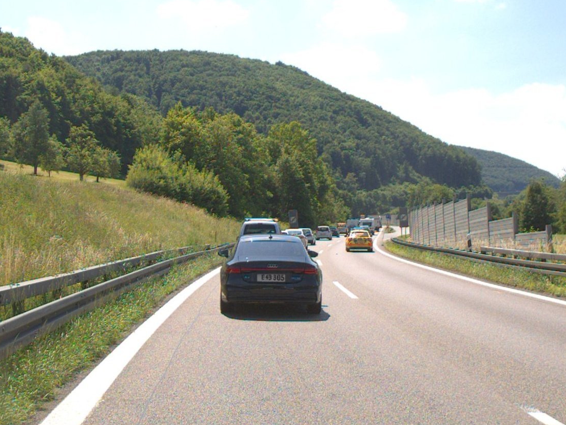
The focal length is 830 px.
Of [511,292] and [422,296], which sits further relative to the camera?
[511,292]

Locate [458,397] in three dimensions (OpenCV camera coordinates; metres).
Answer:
(1.65, 1.66, 7.90)

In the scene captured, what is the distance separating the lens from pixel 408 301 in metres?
18.4

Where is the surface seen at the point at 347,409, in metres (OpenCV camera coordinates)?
(0.55, 1.63, 7.23)

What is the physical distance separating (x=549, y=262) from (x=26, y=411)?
18438mm

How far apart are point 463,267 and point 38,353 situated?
24716 mm

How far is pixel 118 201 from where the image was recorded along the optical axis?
2026 inches

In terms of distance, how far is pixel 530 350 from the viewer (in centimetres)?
1115

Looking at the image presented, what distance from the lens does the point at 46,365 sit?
749 cm

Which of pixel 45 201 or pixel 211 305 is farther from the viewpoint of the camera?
pixel 45 201

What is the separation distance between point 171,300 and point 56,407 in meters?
10.7

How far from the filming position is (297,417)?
692 cm

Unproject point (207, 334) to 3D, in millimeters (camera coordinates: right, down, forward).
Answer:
(-1112, 1705, 12067)

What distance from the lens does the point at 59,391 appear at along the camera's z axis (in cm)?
765

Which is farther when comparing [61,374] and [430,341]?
[430,341]

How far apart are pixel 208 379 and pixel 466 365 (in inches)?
125

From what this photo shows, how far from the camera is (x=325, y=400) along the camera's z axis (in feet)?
24.8

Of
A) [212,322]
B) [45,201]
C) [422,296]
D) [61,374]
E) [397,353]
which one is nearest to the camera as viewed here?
[61,374]

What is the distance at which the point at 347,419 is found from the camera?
6861mm

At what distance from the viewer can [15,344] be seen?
23.5ft

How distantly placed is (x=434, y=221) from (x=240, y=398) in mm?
47388

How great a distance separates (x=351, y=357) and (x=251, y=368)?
1.60m

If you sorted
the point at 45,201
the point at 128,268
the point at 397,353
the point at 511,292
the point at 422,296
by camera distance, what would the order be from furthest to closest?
the point at 45,201, the point at 511,292, the point at 422,296, the point at 128,268, the point at 397,353
